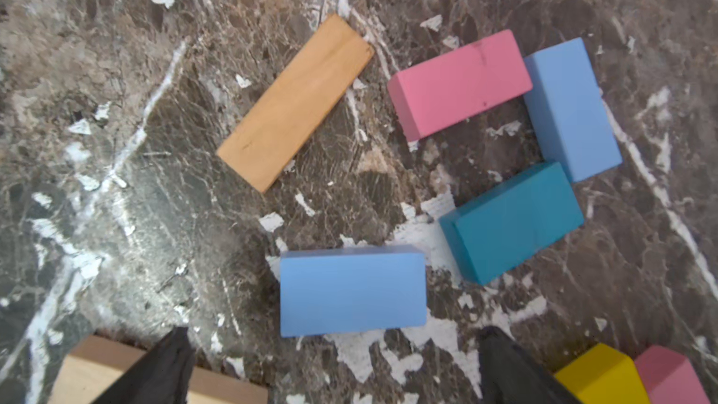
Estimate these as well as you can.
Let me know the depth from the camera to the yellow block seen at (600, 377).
14.3 centimeters.
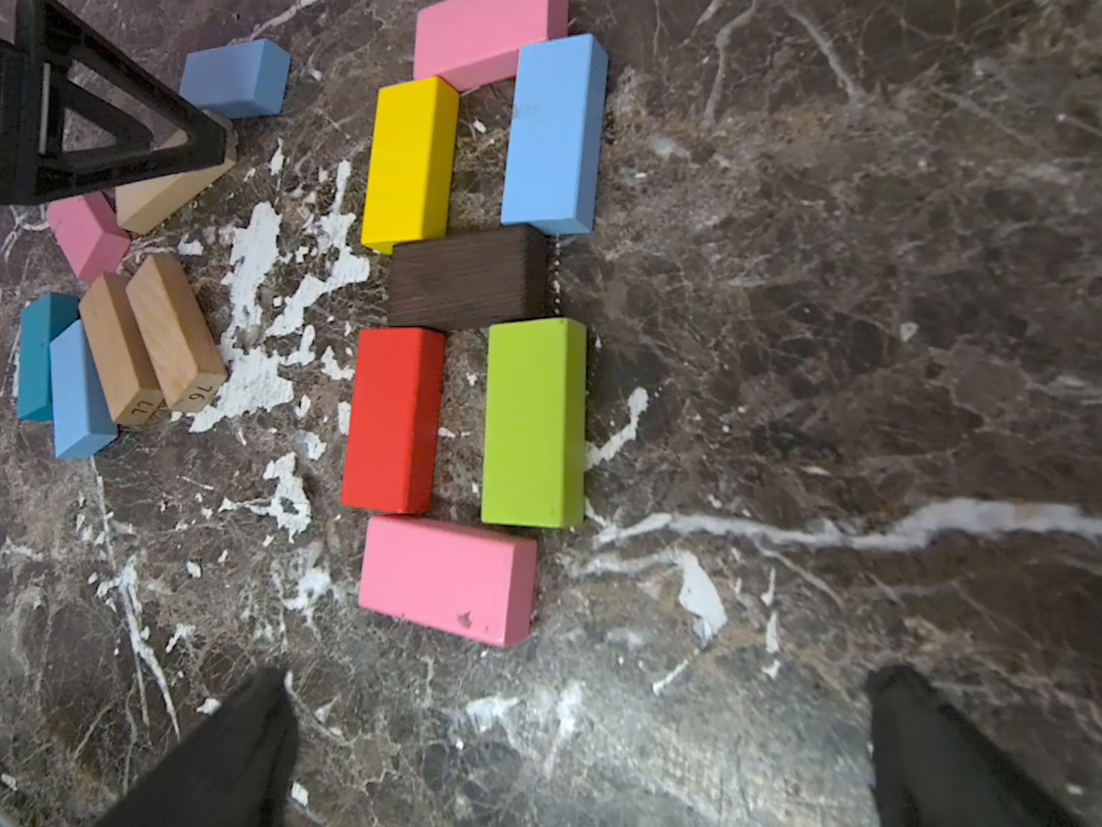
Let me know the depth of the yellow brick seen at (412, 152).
25.0 centimeters.
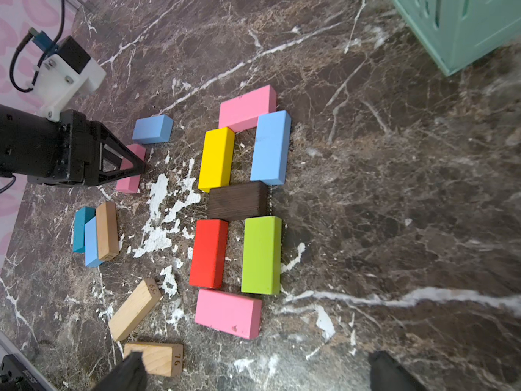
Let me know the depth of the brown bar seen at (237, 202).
23.8 centimeters.
